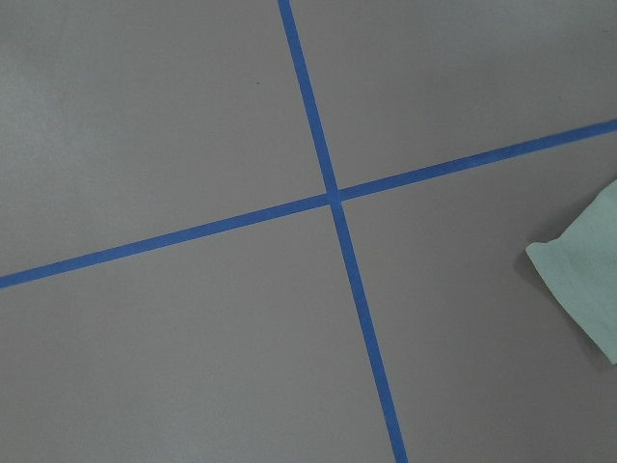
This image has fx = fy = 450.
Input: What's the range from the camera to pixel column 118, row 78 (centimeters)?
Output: Pixel column 118, row 78 is at a depth of 40.1 cm.
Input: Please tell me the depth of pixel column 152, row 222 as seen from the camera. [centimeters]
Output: Pixel column 152, row 222 is at a depth of 39.1 cm.
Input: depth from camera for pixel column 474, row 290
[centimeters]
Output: From the lens, pixel column 474, row 290 is about 37.4 cm away.
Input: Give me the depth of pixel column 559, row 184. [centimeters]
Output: The distance between the lens and pixel column 559, row 184 is 37.6 cm.
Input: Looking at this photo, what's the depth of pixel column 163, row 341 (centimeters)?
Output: Pixel column 163, row 341 has a depth from the camera of 38.5 cm.
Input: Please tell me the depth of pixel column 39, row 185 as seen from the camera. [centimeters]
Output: The camera is separated from pixel column 39, row 185 by 39.9 cm.
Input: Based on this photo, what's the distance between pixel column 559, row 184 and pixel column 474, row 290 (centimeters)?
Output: Between pixel column 559, row 184 and pixel column 474, row 290, the distance is 11.4 cm.
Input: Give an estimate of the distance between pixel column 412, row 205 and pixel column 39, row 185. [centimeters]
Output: Pixel column 412, row 205 and pixel column 39, row 185 are 32.9 cm apart.
